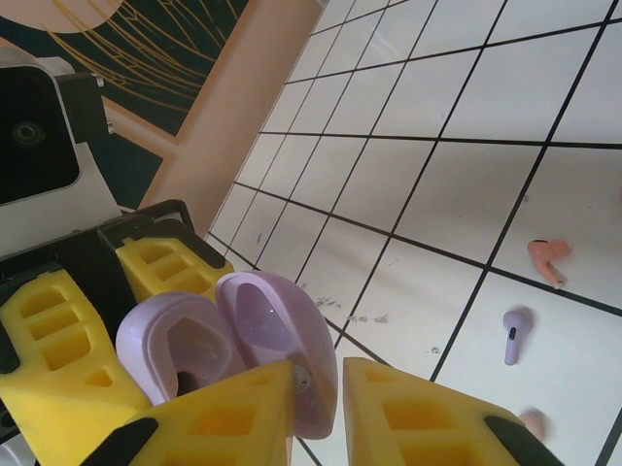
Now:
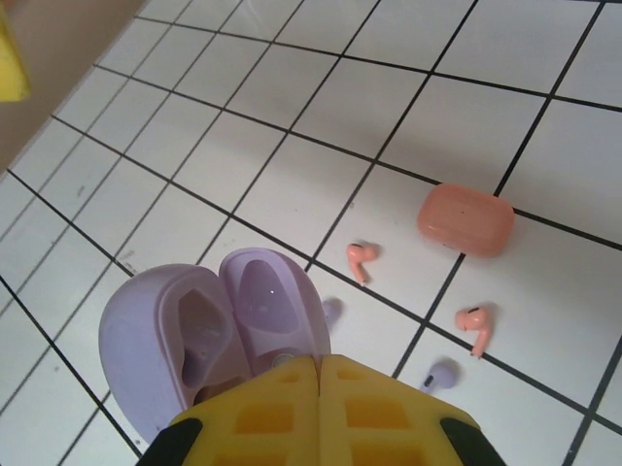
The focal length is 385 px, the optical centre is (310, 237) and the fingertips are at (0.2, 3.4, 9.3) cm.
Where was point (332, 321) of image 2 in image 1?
[523, 333]
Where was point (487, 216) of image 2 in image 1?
out of view
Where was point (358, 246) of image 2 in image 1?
[542, 241]
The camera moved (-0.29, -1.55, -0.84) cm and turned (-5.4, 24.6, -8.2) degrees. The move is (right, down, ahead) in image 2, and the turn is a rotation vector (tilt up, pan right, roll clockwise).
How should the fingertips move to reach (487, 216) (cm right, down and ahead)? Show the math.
Same point in image 1: out of view, so can't triangulate
Depth ~ 25.2 cm
Right of the camera = (x - centre x) * depth / focal length = (487 - 310) * 25.2 / 385 = 11.6 cm
Down from the camera = (y - centre y) * depth / focal length = (216 - 237) * 25.2 / 385 = -1.4 cm
Offset = (right, down, depth) - fingertips = (11.6, -1.4, 25.2) - (0.2, 3.4, 9.3) = (11.4, -4.8, 15.9) cm
Between the fingers? no
